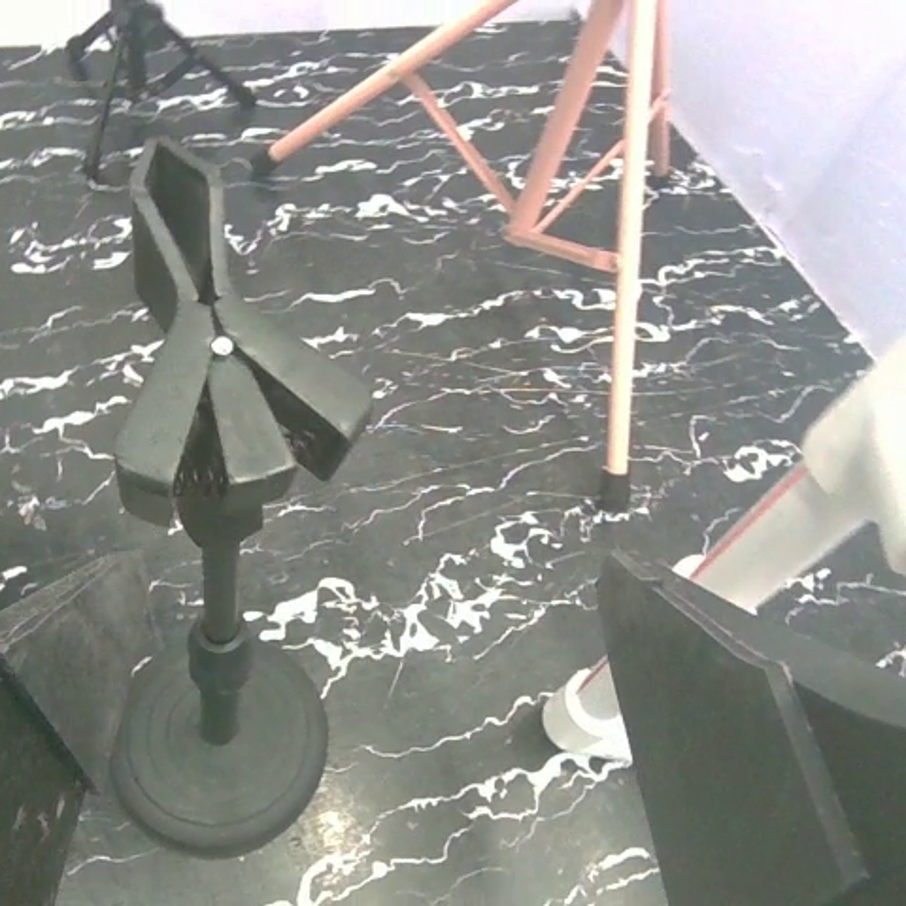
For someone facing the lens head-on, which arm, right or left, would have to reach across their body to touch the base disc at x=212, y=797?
Left.

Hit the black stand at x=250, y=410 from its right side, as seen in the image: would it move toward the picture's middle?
No.

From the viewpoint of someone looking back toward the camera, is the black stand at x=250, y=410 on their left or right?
Right.

